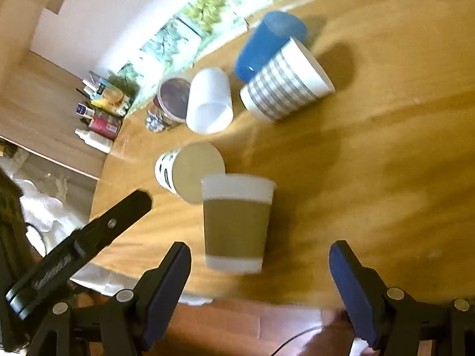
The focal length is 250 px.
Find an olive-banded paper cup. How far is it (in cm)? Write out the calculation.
Pixel: (236, 202)
Endpoints: (224, 271), (240, 174)
Size in the image = √((240 − 224)² + (271 − 174)²) = 98 px
Real size ≈ 8.6 cm
Distance from the camera = focal length × real size ÷ size in the image = 250 × 8.6 ÷ 98 = 21.9 cm
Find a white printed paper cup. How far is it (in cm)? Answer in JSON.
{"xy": [293, 80], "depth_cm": 21.8}
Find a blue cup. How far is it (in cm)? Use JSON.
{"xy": [278, 26], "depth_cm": 26.7}
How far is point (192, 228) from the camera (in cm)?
31.1
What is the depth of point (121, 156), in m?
0.57
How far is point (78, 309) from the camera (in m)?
0.06
